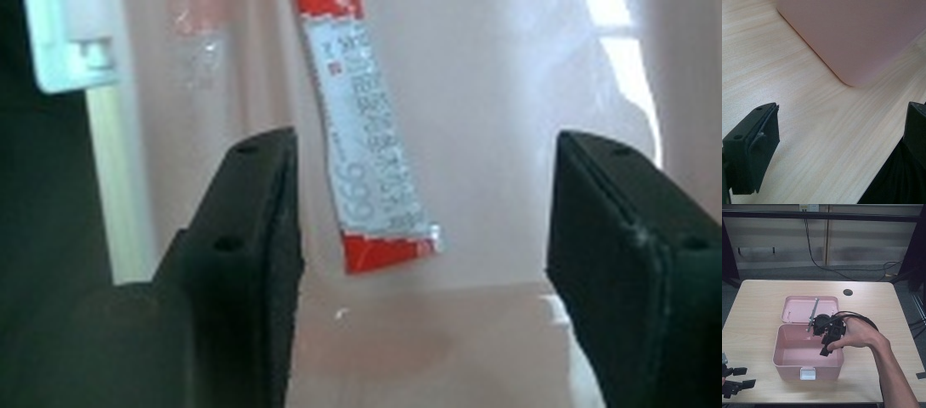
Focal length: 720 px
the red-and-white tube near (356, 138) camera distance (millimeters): 234
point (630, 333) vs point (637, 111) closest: point (630, 333)
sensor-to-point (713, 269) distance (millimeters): 72
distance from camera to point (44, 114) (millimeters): 322
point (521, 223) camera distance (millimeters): 247
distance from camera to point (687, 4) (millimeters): 230
